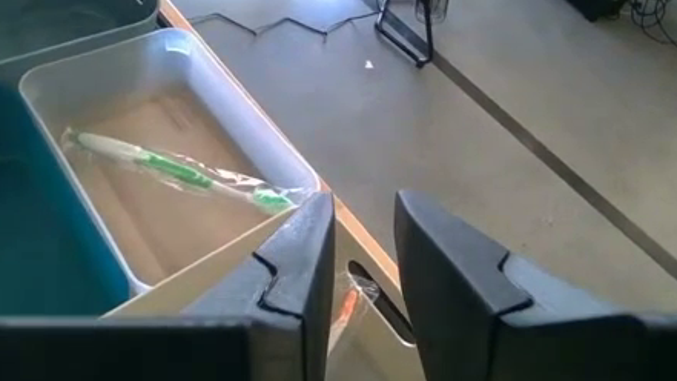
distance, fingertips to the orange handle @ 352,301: 0.20 m.
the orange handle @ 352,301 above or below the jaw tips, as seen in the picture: Below.
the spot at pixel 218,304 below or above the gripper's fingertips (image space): Below.
